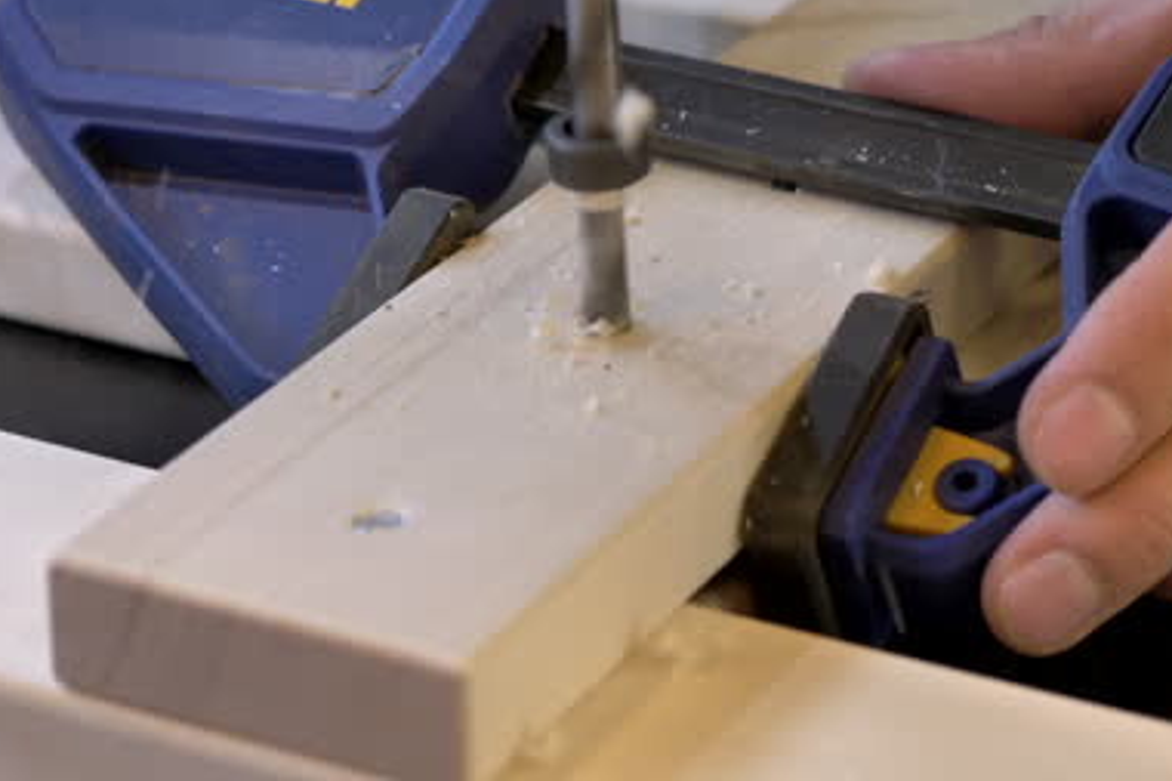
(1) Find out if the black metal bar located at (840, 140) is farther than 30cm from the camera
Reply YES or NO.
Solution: YES.
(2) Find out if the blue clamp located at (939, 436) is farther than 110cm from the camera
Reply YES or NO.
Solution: NO.
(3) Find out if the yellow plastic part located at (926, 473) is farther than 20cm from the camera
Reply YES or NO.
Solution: YES.
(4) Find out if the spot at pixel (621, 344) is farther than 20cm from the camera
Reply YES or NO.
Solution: YES.
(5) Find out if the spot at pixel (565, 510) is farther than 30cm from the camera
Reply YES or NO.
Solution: YES.
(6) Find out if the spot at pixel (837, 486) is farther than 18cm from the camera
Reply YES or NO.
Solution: YES.
